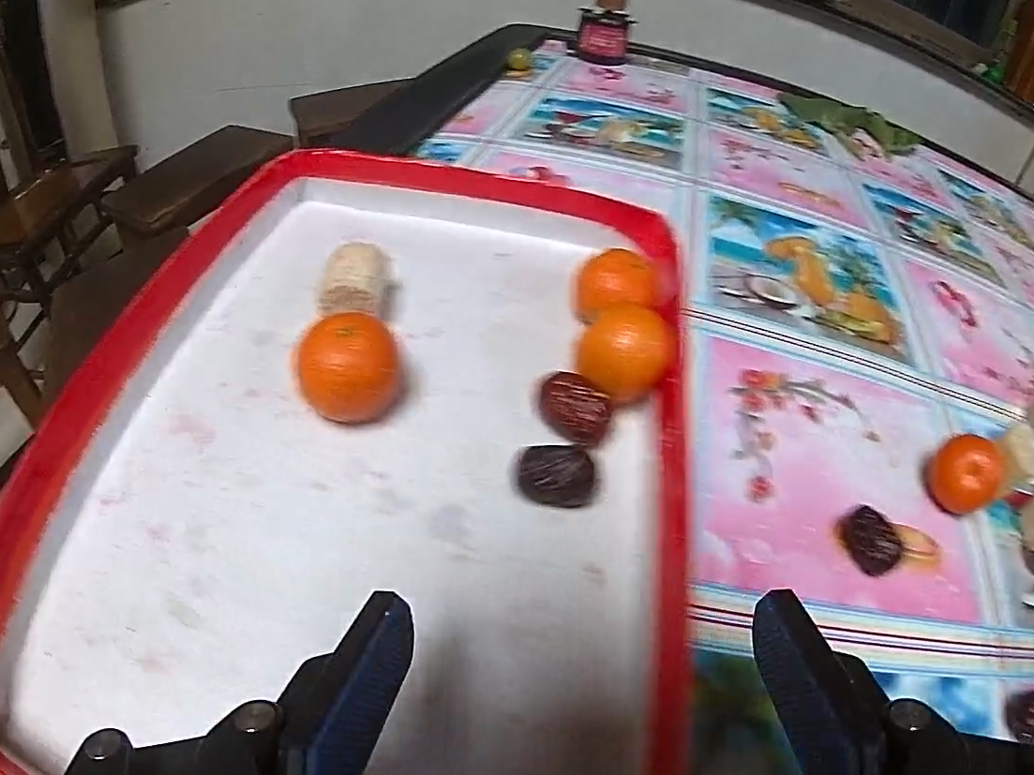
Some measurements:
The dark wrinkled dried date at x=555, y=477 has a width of 0.024 meters.
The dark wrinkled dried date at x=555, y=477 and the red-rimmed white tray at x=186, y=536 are 0.121 meters apart.
